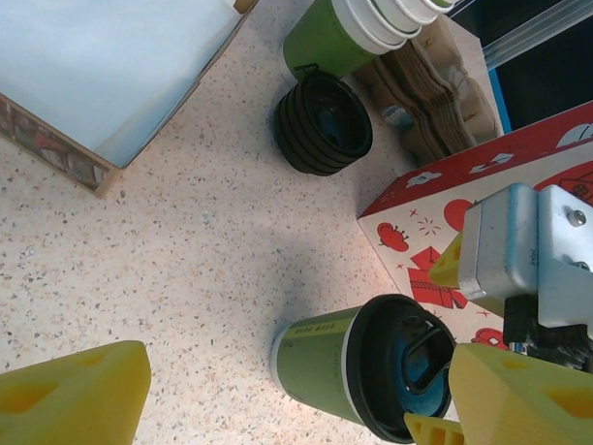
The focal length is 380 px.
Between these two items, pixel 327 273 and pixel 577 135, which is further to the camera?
pixel 327 273

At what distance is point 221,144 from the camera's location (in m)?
0.326

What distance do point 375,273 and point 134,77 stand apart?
29.2 centimetres

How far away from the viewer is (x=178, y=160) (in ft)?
0.976

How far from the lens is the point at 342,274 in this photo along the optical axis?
0.377m

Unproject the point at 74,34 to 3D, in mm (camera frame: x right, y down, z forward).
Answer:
(-145, -123, 242)

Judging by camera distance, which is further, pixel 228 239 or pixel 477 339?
pixel 477 339

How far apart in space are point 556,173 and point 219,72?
0.288 metres

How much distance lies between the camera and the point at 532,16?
2.434 feet

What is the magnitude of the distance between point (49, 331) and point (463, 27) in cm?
84.1

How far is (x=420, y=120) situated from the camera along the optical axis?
456 mm

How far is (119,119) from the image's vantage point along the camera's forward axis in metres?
0.247

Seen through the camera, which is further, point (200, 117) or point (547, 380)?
point (200, 117)

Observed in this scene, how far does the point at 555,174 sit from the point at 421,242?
0.132 metres

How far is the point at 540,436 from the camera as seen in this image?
2.41 inches

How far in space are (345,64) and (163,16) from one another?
0.535ft

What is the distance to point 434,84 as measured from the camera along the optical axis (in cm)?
41.0

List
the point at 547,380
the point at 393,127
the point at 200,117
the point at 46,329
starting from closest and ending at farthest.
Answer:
the point at 547,380, the point at 46,329, the point at 200,117, the point at 393,127

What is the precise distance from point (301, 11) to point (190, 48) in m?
0.206

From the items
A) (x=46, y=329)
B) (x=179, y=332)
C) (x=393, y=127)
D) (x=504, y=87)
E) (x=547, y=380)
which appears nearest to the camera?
(x=547, y=380)

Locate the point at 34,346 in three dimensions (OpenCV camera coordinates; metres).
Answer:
(-0.150, 0.071, 0.213)

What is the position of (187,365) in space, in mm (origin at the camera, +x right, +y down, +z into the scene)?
(-76, 101, 263)

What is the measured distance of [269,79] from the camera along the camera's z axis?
0.380 m
